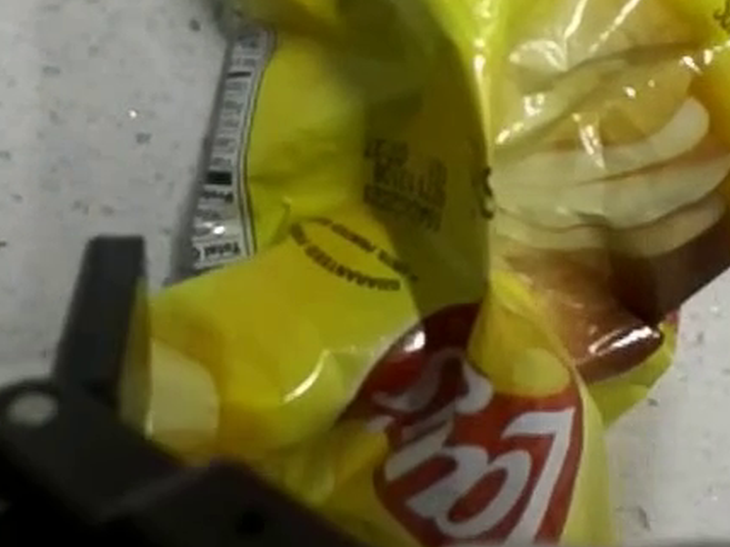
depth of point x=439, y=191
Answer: 8in.
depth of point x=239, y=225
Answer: 9in.
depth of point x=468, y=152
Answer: 7in.
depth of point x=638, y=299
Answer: 8in.
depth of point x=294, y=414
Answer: 7in.
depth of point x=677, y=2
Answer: 7in.
